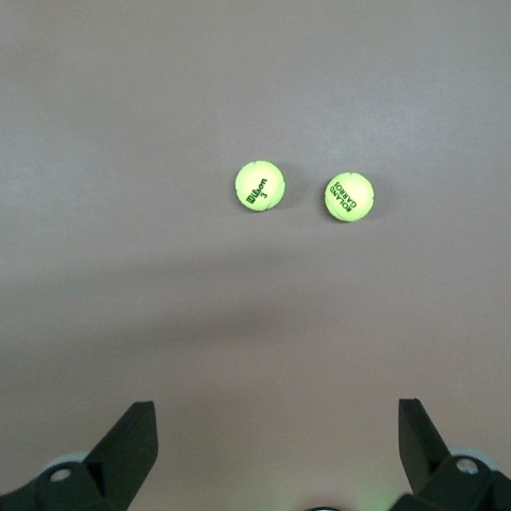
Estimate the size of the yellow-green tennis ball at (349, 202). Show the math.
Real span: about 6.5 cm
Endpoints: (349, 172), (349, 220)
Apparent span = 220 - 172 = 48 px
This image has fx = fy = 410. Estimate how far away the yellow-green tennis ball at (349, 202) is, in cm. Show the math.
Distance from the camera = focal length * real span / apparent span = 410 * 6.5 / 48 = 55.5 cm
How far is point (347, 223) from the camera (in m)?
0.622
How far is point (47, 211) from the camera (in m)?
0.616
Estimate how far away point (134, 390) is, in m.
0.666
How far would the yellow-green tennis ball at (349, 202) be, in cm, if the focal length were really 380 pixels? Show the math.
Distance from the camera = focal length * real span / apparent span = 380 * 6.5 / 48 = 51.5 cm
